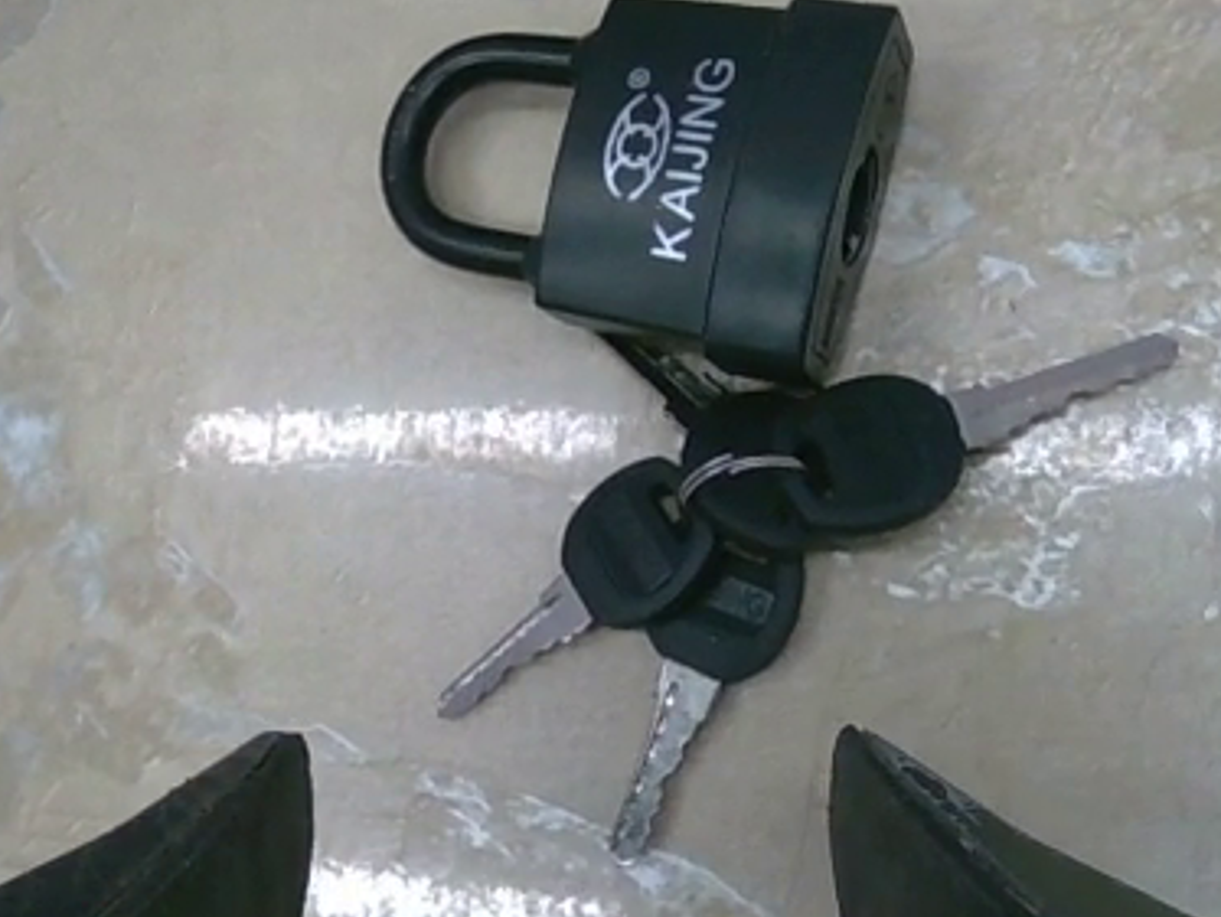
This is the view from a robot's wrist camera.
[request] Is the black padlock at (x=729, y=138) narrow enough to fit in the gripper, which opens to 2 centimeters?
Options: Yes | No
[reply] No
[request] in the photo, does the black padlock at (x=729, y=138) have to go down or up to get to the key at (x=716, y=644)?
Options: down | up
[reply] down
